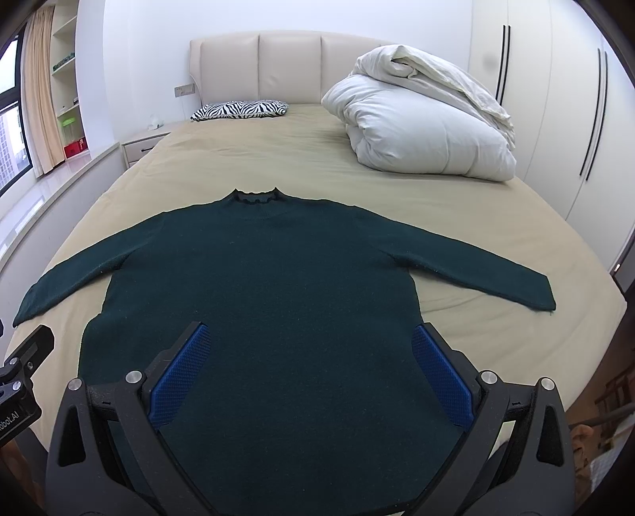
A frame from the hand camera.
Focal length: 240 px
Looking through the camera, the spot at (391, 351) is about 26.6cm away.
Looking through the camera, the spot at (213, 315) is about 29.3cm away.
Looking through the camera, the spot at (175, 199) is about 53.4cm away.
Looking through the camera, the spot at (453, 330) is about 31.1cm away.
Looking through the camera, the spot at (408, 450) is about 16.9cm away.
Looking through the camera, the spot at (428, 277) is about 38.9cm away.
